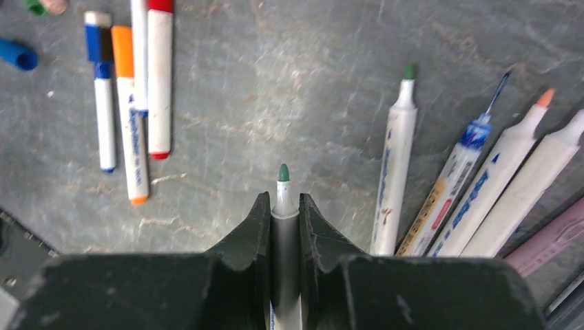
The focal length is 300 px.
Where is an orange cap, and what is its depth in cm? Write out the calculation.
Pixel: (120, 31)
Edges: (121, 26), (124, 77)
Size in pixels = √((124 − 121)² + (77 − 26)²) = 51 px
Physical size ≈ 3.0 cm
Depth = focal length × physical size / size in pixels = 300 × 3.0 / 51 = 17.6 cm
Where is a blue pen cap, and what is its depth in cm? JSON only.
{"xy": [17, 54], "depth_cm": 21.2}
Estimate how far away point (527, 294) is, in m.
0.032
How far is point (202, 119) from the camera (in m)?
0.191
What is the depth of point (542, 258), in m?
0.138
